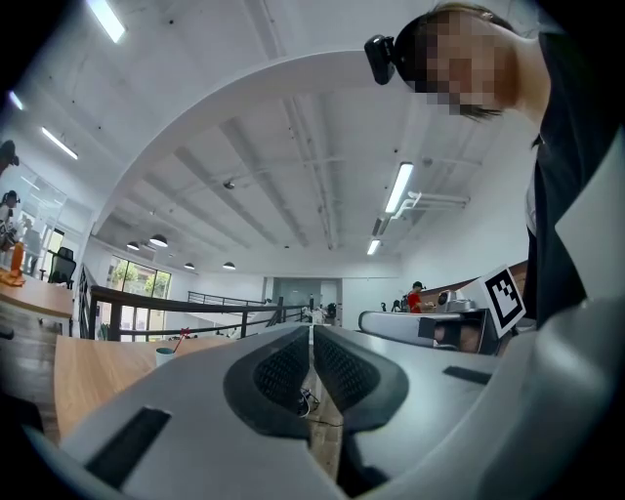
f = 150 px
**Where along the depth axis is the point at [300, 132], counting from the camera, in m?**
~1.90 metres.

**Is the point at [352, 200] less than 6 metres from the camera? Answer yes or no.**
Yes.

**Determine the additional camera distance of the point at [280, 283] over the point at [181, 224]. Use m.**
~2.22 metres.

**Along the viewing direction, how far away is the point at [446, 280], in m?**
~3.16 metres.

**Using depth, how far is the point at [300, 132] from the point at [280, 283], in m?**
~6.27 metres.

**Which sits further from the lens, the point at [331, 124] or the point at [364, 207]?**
The point at [364, 207].

